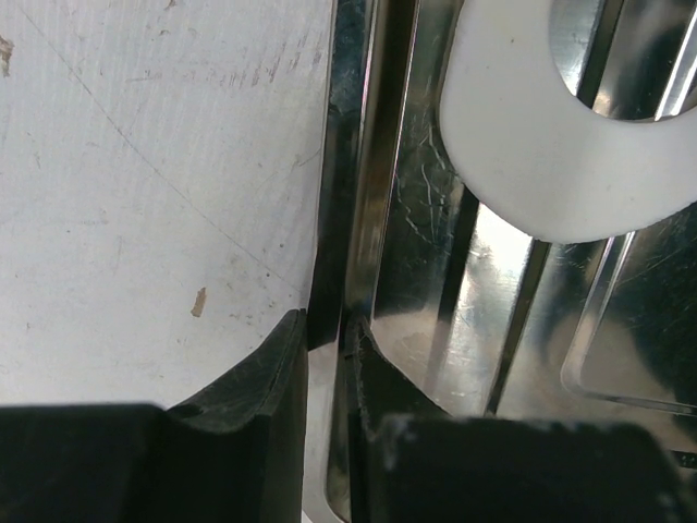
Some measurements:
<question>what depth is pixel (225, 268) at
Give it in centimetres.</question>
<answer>approximately 15.4 centimetres</answer>
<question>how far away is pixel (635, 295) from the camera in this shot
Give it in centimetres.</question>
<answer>approximately 14.0 centimetres</answer>
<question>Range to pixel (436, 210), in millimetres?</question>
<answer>approximately 136 millimetres</answer>
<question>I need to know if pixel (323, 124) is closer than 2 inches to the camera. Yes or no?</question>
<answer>no</answer>
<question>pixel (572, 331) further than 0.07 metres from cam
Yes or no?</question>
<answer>yes</answer>
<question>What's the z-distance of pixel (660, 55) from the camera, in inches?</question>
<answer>approximately 4.4 inches</answer>
